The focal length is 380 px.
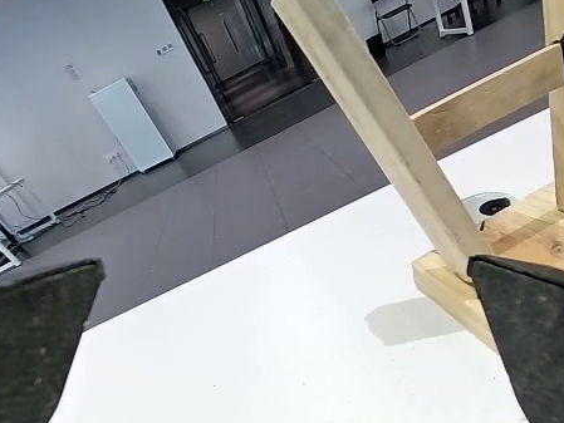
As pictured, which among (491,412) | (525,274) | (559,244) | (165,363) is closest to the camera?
(525,274)

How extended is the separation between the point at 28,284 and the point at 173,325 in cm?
44.0

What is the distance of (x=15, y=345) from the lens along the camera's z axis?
0.067m

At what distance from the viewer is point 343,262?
42.9 cm

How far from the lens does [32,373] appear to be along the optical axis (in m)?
0.071

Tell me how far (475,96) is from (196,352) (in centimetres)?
35.2

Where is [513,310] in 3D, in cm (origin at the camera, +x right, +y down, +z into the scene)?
(4.7, 2.0, 7.3)

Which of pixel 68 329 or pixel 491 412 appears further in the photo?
pixel 491 412

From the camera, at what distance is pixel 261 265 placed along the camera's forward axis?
0.520m

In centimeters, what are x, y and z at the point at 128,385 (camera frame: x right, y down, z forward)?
(-16.6, 19.0, 40.6)

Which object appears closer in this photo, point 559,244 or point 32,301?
point 32,301

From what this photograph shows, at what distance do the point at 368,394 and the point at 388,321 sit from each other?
73mm

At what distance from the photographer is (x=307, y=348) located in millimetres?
330

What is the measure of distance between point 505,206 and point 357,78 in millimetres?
261

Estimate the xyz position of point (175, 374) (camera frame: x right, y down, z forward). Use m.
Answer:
(-0.111, 0.170, 0.387)

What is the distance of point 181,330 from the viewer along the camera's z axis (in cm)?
46.3

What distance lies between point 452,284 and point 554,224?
10.4 cm

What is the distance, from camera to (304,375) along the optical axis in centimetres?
30.1

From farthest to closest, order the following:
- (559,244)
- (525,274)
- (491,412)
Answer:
1. (559,244)
2. (491,412)
3. (525,274)

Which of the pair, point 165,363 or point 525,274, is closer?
point 525,274

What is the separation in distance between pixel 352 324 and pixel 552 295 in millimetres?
283

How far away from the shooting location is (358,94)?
21.5 cm

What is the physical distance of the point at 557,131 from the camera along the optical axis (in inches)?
10.88
